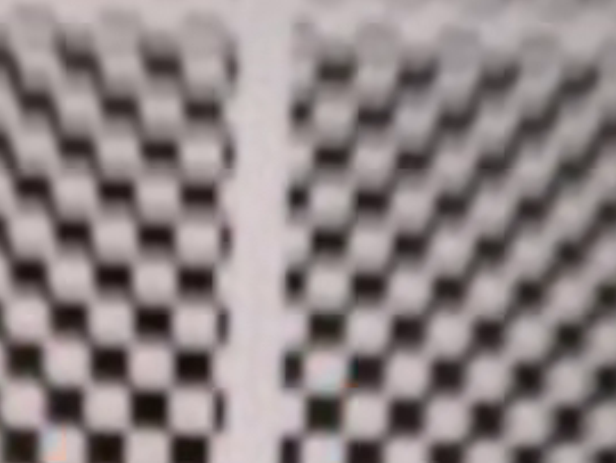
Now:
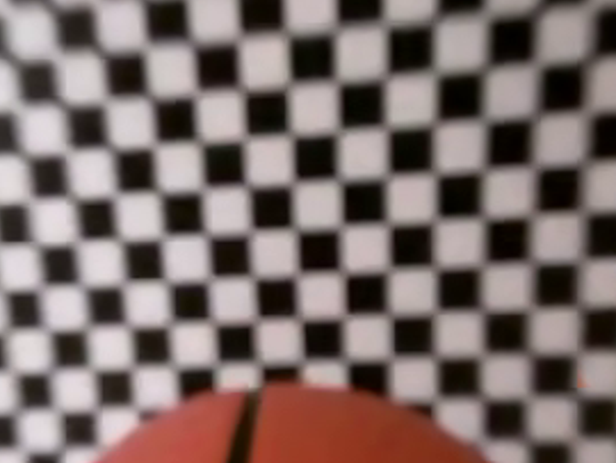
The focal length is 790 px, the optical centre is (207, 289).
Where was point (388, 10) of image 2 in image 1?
out of view
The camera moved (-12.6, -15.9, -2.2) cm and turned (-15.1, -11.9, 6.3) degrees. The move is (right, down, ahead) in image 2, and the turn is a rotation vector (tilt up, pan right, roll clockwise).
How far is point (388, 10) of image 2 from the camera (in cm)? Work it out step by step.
Same point in image 1: out of view, so can't triangulate
Depth by eye ~ 12.0 cm
